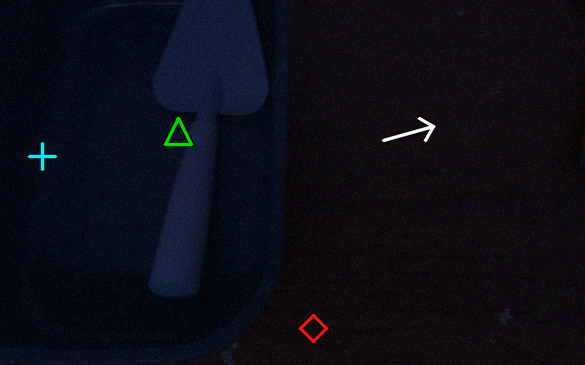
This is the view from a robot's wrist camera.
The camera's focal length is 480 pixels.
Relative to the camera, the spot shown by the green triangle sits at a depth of 32 cm.
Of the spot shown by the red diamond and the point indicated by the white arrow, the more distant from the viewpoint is the point indicated by the white arrow.
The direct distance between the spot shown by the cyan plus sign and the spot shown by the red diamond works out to 20 cm.
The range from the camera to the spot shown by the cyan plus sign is 30 cm.
